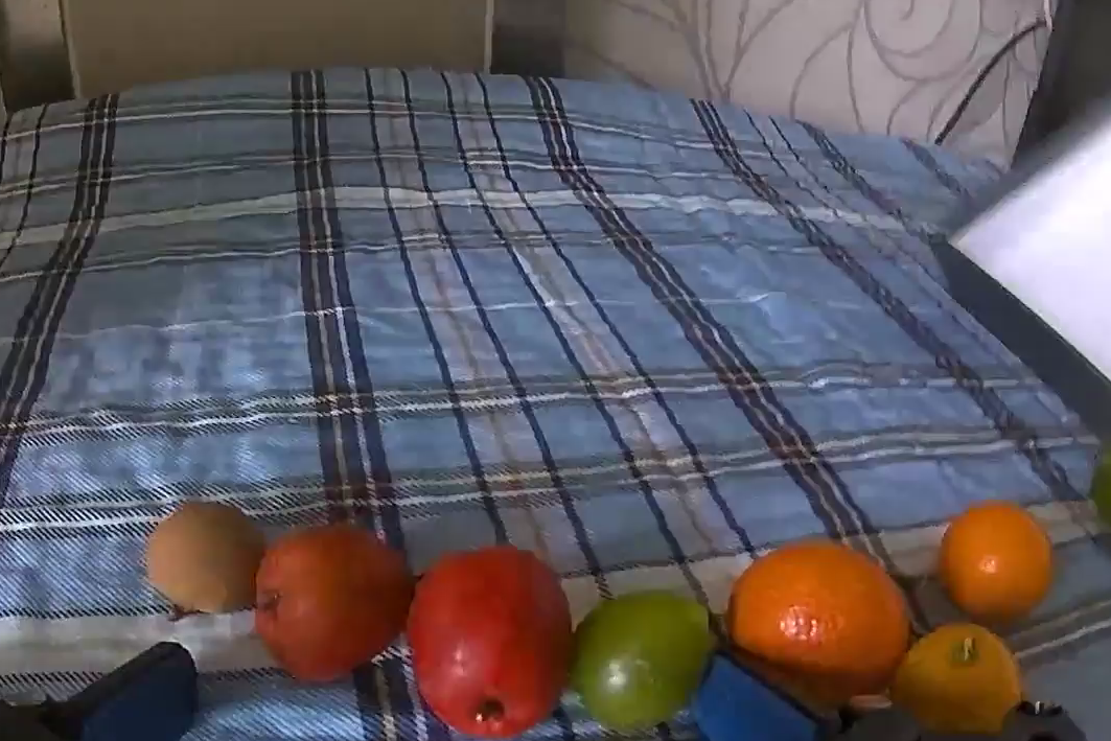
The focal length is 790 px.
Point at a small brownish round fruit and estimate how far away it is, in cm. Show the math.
Location: (203, 552)
Edges: (192, 609), (214, 504)
Size in the image = √((214 − 192)² + (609 − 504)²) = 107 px
Actual size ≈ 2.3 cm
Distance = focal length × actual size / size in the image = 790 × 2.3 / 107 = 17.0 cm
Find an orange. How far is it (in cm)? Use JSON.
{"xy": [993, 556], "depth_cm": 15.3}
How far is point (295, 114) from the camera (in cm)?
35.4
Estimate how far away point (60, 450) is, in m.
0.202
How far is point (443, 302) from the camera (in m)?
0.262
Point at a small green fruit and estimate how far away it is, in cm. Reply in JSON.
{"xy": [645, 646], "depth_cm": 13.4}
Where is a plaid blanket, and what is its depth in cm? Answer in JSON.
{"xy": [645, 340], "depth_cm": 24.8}
